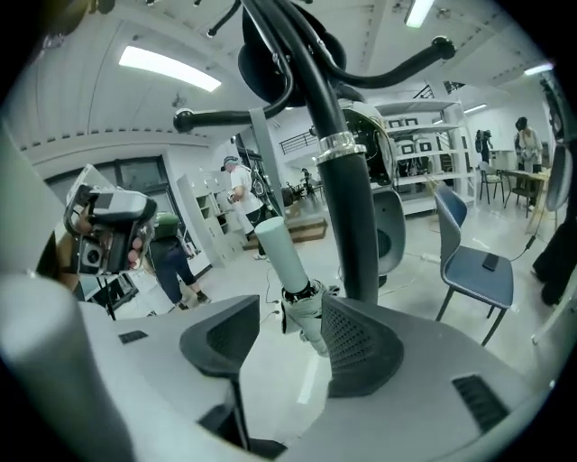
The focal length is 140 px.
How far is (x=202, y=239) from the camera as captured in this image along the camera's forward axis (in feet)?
8.14

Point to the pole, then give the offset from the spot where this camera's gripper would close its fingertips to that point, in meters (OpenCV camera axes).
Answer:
(347, 217), offset (0.067, -0.067, 0.025)

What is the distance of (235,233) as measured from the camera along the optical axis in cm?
304.4

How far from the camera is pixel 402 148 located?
1.53 meters

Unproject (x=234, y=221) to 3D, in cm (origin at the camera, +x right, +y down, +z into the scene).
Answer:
(-125.0, -21.5, 306.0)

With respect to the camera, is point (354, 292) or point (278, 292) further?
point (278, 292)

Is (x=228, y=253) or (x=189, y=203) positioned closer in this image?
(x=189, y=203)

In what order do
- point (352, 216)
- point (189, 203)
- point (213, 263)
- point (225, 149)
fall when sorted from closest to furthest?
point (352, 216), point (189, 203), point (213, 263), point (225, 149)

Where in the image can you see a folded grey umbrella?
[306, 316]

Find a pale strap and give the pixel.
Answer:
[266,162]

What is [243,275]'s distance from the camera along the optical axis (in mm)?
2032

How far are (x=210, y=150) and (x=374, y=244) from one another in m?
4.23

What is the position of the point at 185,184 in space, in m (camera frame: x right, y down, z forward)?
(-1.901, -0.854, 2.090)

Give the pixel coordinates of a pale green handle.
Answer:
[278,249]

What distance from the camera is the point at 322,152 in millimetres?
121

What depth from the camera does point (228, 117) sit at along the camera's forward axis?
0.10 meters

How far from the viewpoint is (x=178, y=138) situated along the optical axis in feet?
6.89

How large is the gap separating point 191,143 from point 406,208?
4536 millimetres

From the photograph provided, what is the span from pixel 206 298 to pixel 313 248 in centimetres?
177.1

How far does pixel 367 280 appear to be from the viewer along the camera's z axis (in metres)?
0.15

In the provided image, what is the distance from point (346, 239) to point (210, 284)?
2528mm
